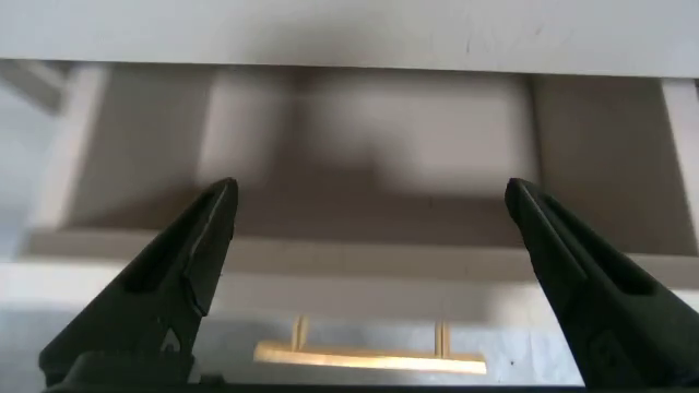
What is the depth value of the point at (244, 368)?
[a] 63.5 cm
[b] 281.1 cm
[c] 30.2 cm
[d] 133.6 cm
c
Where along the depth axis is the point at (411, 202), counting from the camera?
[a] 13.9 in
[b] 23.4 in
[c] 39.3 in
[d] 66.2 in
a
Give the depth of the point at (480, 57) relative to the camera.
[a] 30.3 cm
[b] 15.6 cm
b
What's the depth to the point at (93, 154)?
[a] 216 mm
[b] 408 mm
a
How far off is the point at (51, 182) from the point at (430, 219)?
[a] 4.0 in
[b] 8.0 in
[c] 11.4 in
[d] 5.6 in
c
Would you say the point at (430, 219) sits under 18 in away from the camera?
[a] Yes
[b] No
a
